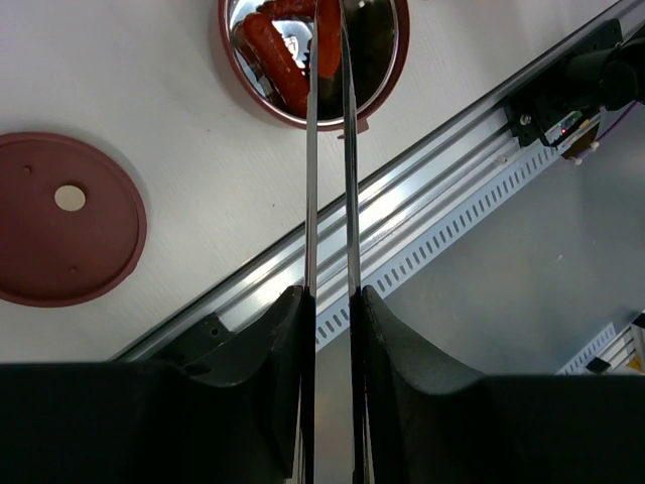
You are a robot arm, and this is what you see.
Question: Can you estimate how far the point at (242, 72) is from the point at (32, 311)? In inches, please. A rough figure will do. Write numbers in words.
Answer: eleven inches

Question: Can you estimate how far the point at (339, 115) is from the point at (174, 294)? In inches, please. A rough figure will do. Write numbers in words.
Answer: nine inches

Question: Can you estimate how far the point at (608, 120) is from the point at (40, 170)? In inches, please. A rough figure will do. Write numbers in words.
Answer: twenty-seven inches

